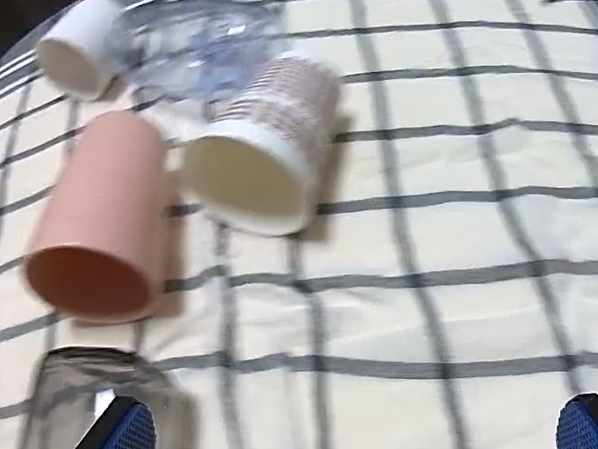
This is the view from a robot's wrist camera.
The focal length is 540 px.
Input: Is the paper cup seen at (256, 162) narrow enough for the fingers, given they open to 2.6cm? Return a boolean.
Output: false
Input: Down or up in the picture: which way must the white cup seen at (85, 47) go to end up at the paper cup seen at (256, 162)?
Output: down
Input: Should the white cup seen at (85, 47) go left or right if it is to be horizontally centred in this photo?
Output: right
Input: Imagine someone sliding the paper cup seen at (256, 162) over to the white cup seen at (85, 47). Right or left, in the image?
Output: left
